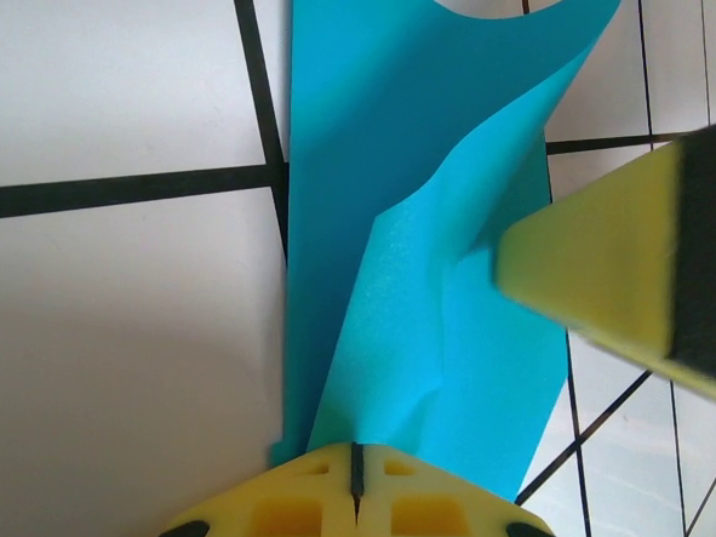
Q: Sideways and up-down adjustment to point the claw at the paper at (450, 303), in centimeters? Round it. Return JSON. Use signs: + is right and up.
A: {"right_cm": 2, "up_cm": 2}
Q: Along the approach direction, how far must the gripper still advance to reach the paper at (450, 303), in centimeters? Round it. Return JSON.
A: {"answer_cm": 3}
